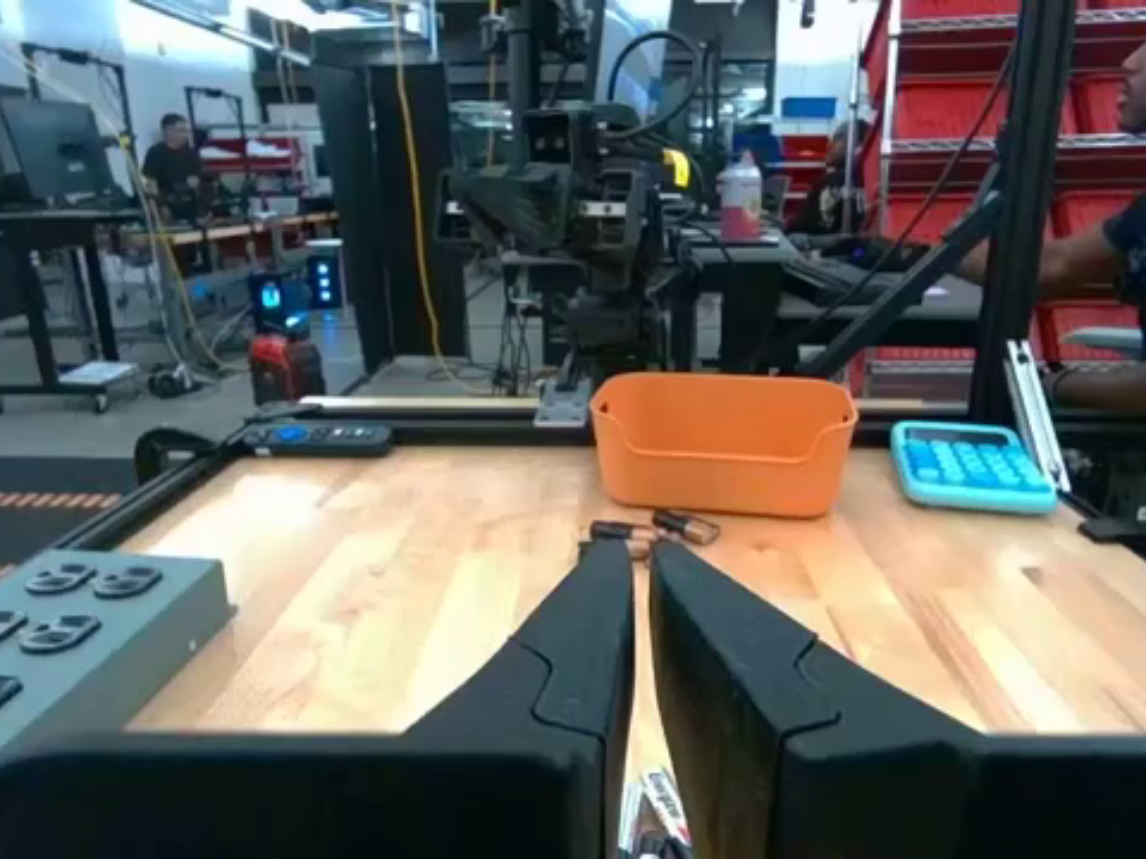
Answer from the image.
Suppose the picture is spun 180°: on which side of the small black-and-copper cylindrical battery @ [676, 523] does the grey power strip land, left or right? right
If someone looks at a mirrored copy of this photo, which side, right or left, should they search for the orange plastic tray @ [777, 428]? left
Which would a lidar pulse from the camera bounce back from later: the small black-and-copper cylindrical battery @ [676, 523] or the grey power strip? the small black-and-copper cylindrical battery
If this shot were displayed unmirrored, unlike a selfie preview, is the grey power strip on the left or right of the small black-and-copper cylindrical battery @ [676, 523]? left
Assuming the grey power strip and the small black-and-copper cylindrical battery @ [676, 523] were identical in real size, which would cover more pixels, the grey power strip or the small black-and-copper cylindrical battery @ [676, 523]? the grey power strip
